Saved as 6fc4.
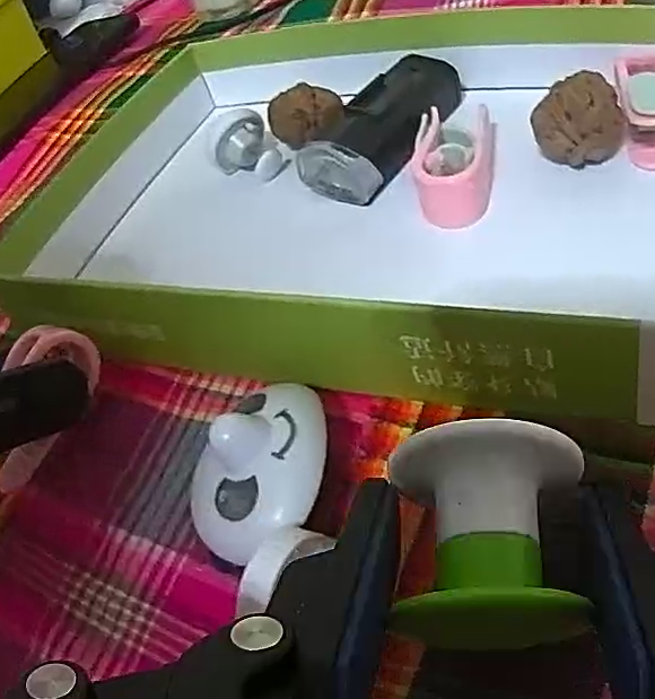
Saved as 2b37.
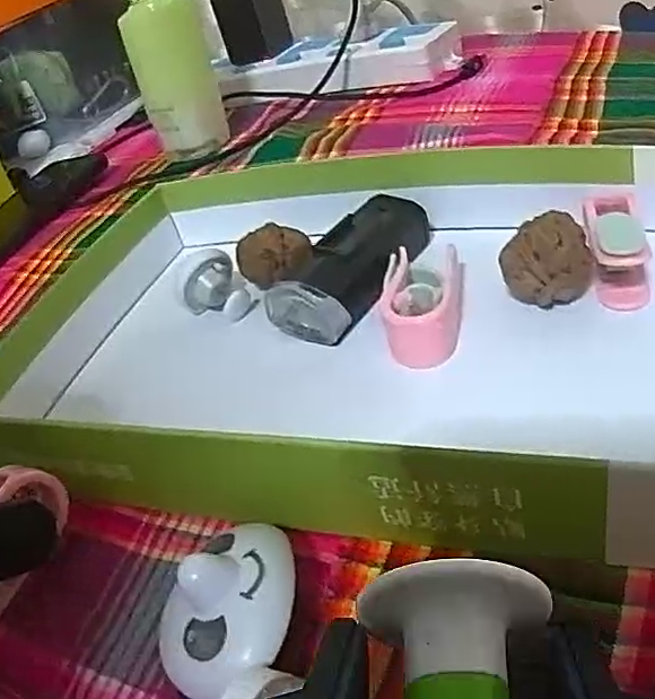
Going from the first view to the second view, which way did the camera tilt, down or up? Up
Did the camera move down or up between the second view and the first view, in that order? Down
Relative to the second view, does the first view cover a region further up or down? Down
